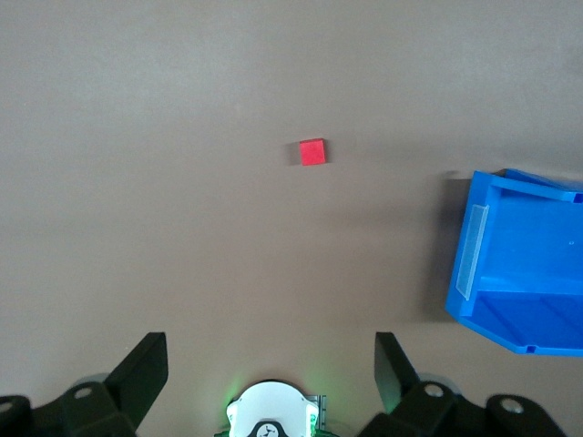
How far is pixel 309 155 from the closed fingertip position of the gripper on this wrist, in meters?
0.415

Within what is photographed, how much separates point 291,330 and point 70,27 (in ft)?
1.969

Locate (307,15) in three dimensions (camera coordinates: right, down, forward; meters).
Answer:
(0.019, -0.296, 0.503)

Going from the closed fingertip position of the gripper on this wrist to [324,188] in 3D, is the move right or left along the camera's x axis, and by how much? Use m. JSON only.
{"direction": "right", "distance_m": 0.060}

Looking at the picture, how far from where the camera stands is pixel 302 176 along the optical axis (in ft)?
1.870

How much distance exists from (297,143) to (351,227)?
0.164m

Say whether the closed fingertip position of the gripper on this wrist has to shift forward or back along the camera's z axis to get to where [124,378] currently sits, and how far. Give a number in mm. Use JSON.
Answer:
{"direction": "back", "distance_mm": 49}

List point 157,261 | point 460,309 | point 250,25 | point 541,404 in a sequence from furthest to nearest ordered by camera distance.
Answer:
1. point 541,404
2. point 157,261
3. point 460,309
4. point 250,25

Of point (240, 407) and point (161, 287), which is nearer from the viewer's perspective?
point (161, 287)

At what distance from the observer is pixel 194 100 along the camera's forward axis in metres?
0.538

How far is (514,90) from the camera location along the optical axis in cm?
52.5

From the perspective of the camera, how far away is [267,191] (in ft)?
1.896

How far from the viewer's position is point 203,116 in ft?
1.789

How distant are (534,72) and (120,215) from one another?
68.8 cm

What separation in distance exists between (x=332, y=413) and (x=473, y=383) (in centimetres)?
28.1

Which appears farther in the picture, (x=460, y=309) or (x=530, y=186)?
(x=460, y=309)

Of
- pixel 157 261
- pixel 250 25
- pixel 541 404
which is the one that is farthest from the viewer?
pixel 541 404

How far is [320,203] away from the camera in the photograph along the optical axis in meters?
0.582

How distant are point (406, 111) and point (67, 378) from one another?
0.813 m

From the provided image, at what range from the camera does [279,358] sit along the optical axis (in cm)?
67.5

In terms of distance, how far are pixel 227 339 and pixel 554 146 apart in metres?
0.642

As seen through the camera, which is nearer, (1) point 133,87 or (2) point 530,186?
(2) point 530,186

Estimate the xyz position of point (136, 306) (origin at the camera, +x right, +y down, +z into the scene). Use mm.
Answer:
(-292, 155, 650)

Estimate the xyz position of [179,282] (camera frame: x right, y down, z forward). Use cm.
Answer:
(-20.5, 10.8, 63.3)

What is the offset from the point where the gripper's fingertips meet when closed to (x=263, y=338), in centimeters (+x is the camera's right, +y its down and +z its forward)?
(-4.7, 15.5, 49.8)

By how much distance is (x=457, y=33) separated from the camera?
19.98 inches

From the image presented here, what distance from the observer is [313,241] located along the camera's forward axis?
0.601 m
